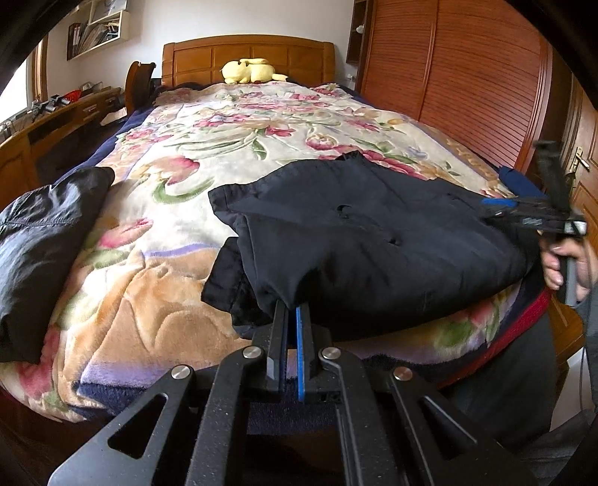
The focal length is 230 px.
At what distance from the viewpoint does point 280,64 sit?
4.149 ft

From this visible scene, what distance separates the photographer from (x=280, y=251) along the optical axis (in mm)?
129

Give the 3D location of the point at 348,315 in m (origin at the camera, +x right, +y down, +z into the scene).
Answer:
(0.031, 0.036, 0.123)

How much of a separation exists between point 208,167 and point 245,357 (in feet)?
1.162

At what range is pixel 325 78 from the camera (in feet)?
4.593

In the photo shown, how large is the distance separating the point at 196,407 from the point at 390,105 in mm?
1489

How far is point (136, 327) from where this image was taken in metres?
0.122

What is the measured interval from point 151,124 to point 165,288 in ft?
2.693

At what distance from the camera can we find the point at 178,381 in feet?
0.197

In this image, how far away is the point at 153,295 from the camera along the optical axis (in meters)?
0.142

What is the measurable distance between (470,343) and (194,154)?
1.679ft

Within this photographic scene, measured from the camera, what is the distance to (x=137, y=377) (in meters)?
0.101

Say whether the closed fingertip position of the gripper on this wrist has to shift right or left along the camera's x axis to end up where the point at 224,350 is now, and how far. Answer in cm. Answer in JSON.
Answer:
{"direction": "left", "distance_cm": 4.1}

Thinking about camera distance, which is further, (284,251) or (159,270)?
(159,270)

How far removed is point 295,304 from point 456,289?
0.389 ft

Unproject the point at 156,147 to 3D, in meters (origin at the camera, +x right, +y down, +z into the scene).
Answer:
(-0.324, -0.248, 0.442)

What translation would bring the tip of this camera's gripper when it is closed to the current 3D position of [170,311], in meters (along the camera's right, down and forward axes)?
(-0.081, 0.006, 0.005)

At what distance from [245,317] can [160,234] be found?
0.164 meters

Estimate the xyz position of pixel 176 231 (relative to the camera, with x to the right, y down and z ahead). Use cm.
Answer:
(-12.8, -2.2, 23.3)

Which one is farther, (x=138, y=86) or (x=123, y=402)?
(x=138, y=86)

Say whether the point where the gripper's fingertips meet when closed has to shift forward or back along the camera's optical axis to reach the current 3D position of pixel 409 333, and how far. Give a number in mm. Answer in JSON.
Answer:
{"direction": "forward", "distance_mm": 26}

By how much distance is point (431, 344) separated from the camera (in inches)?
6.00

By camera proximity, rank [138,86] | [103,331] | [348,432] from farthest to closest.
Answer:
[138,86]
[103,331]
[348,432]

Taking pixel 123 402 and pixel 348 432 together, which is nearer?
pixel 348 432

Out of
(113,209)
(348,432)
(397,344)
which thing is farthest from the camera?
(113,209)

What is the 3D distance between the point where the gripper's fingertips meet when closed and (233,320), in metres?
0.037

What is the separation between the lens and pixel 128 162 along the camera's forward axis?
1.263ft
